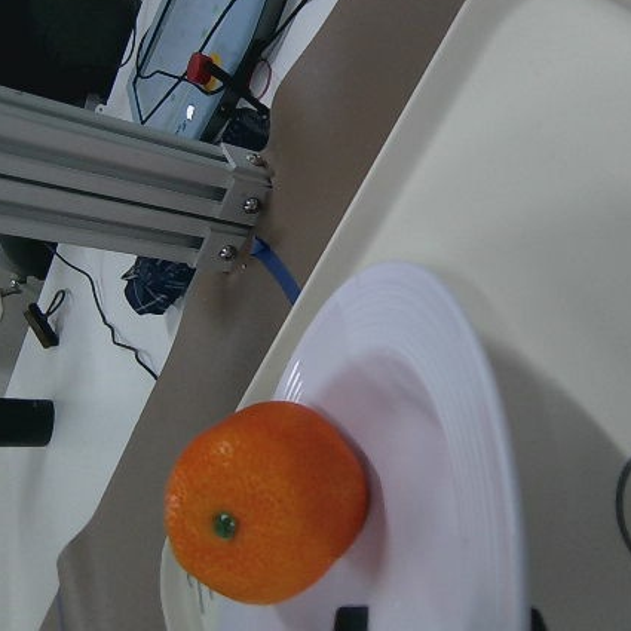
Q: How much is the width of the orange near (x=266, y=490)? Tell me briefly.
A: Width-wise, the orange near (x=266, y=490) comes in at 6.3 centimeters.
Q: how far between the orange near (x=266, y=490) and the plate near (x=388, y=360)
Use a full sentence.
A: As the crow flies, the orange near (x=266, y=490) to the plate near (x=388, y=360) is 5.5 centimeters.
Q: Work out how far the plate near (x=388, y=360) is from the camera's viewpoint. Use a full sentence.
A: The photo places the plate near (x=388, y=360) at a depth of 22.3 centimeters.
